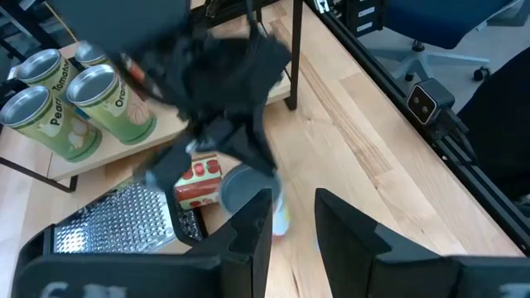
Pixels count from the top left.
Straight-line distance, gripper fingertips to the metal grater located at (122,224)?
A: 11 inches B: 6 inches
A
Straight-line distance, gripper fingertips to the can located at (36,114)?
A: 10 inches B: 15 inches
B
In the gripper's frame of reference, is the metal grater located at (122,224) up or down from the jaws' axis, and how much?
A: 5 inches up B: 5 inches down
B
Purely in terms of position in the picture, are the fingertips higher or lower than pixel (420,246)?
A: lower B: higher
B
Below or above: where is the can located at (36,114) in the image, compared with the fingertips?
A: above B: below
A
